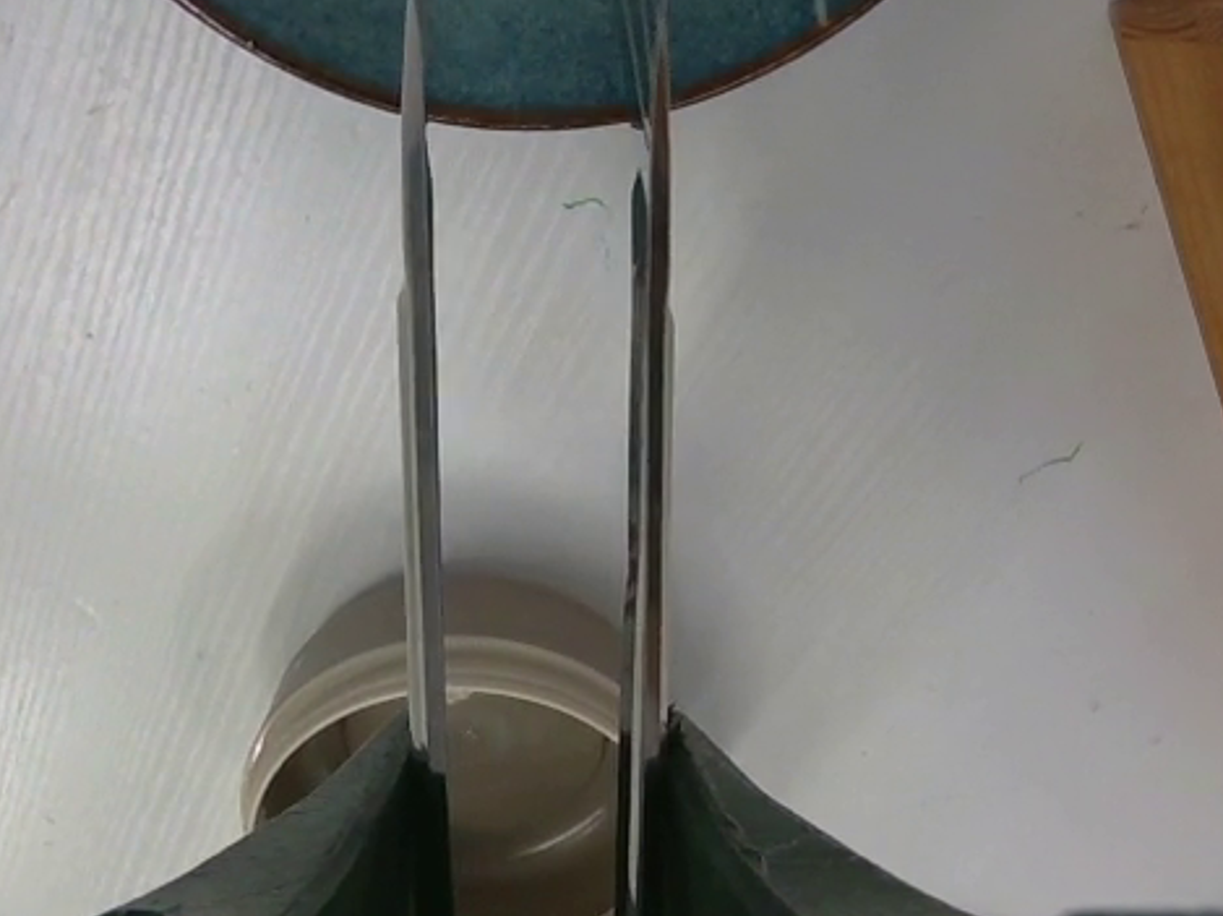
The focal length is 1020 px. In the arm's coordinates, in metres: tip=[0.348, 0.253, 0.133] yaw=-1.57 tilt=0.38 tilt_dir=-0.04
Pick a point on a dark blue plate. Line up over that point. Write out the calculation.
Dark blue plate: at (528, 50)
Going straight down, the gripper lands at: (534, 440)
Gap right in the picture ≈ -0.001 m
Gap up in the picture ≈ 0.087 m
Picture right, in the arm's axes = (cos(yaw), sin(yaw)) = (cos(-1.57), sin(-1.57)) = (0.001, -1.000)
Picture up, in the arm's axes = (-sin(yaw), cos(yaw)) = (1.000, 0.001)
Move = gap right × picture right + gap up × picture up = -0.001 × (0.001, -1.000) + 0.087 × (1.000, 0.001) = (0.087, 0.001) m
Goal = tip + move = (0.348, 0.253) + (0.087, 0.001) = (0.435, 0.254) m
Distance to move = √(0.087² + 0.001²) = 0.087 m
Lined up to begin with (within 0.02 m)? 0.087 ≥ 0.02, so no
